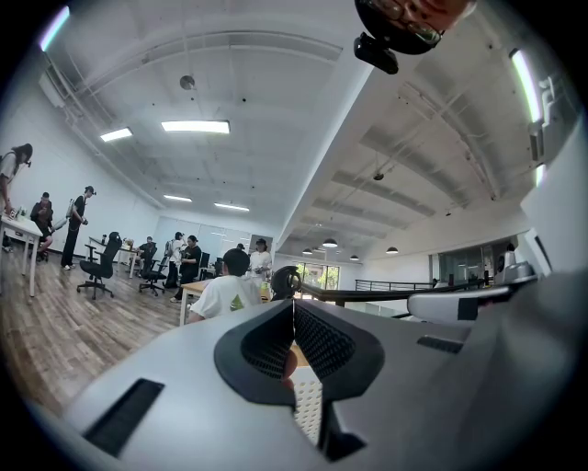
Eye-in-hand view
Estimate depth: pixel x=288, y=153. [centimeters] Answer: 298.3 cm
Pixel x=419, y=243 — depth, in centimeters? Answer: 473.7 cm
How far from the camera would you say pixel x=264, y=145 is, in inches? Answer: 111.4 in
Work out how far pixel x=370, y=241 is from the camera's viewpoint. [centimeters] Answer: 737.7 cm
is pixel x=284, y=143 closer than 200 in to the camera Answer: yes
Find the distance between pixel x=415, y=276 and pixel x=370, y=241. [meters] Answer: 3.184 m
